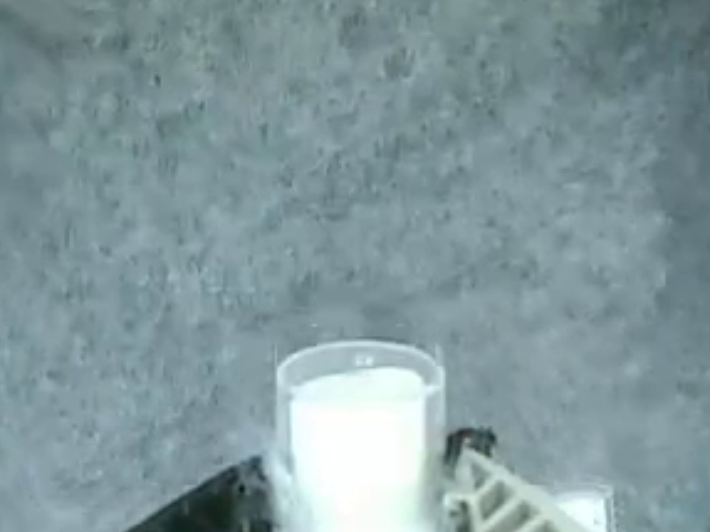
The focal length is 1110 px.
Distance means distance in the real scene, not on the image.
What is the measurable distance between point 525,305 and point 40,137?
0.370 feet

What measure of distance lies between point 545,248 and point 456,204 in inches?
0.82

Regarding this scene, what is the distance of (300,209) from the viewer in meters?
0.24

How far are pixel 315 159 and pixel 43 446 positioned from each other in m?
0.09

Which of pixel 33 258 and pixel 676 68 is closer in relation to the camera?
pixel 676 68

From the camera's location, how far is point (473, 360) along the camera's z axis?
241mm

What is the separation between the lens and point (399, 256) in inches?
9.47

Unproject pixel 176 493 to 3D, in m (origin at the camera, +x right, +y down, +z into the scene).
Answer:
(-0.041, 0.052, 0.254)

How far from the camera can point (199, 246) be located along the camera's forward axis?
9.66 inches

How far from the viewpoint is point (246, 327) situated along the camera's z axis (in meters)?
0.25

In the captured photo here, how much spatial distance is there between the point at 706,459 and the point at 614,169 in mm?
64

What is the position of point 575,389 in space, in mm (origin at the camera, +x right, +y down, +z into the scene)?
(47, 27, 239)

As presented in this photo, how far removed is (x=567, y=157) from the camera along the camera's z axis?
23.4 cm

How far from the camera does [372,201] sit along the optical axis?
0.24m

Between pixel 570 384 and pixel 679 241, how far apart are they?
0.04 m

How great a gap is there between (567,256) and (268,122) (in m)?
0.07

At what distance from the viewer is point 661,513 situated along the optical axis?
0.787 ft

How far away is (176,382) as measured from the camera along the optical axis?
0.820 ft

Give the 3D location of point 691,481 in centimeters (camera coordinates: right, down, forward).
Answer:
(7.2, 4.6, 23.8)
